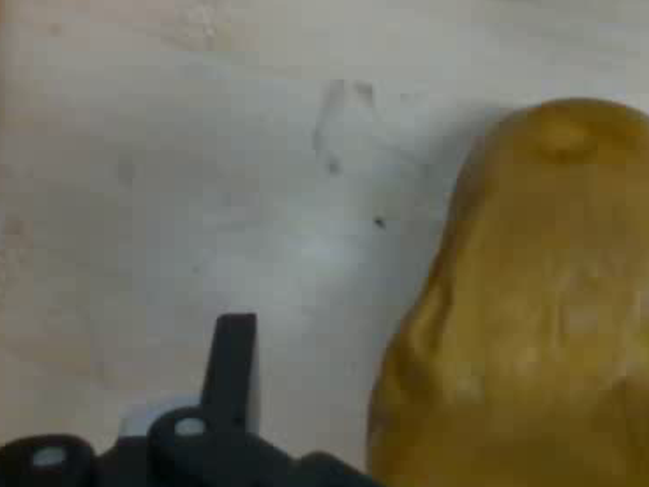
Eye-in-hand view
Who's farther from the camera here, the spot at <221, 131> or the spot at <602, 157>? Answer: the spot at <221, 131>
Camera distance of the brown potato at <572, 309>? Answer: The camera is 0.17 m from the brown potato at <572, 309>.
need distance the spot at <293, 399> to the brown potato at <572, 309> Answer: About 0.07 m apart.
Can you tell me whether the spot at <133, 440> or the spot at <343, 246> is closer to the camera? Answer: I'd say the spot at <133, 440>.
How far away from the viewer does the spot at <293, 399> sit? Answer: I'd estimate 0.23 m.
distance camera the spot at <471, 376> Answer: It's roughly 0.17 m from the lens.
